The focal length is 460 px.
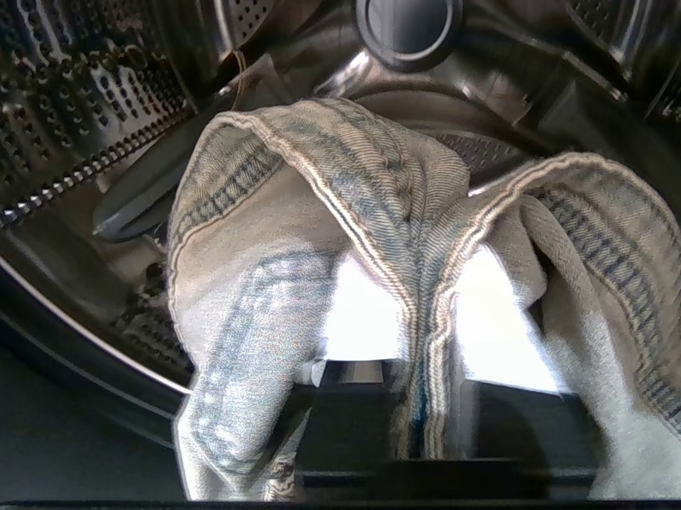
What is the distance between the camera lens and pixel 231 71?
1.960ft

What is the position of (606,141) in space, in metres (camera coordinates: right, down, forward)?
(0.285, -0.122, 0.467)

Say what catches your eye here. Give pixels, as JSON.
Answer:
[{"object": "striped garment", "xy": [262, 283]}]

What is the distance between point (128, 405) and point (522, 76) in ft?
1.72

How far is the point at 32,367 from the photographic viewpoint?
237 mm

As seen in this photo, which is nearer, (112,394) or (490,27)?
(112,394)

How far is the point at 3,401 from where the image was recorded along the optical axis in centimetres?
22.0

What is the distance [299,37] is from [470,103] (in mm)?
229

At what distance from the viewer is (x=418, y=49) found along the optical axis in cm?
53.7

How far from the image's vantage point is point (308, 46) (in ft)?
1.89

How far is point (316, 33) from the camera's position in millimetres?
569

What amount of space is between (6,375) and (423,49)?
50.3 centimetres

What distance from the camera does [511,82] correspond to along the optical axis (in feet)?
1.76

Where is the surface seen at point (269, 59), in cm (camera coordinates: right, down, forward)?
(-9.0, -25.1, 59.3)

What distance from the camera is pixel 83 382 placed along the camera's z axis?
0.25 meters

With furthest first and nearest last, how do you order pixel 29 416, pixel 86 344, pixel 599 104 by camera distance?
pixel 599 104
pixel 86 344
pixel 29 416

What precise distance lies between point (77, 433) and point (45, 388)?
0.03m

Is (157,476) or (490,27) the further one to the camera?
(490,27)
